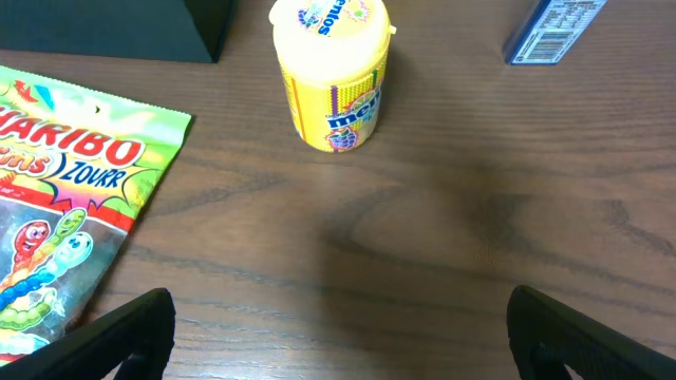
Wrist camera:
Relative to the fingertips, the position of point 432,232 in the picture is higher.
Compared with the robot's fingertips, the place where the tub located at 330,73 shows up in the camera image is higher.
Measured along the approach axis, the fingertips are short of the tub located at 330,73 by 9.2 cm.
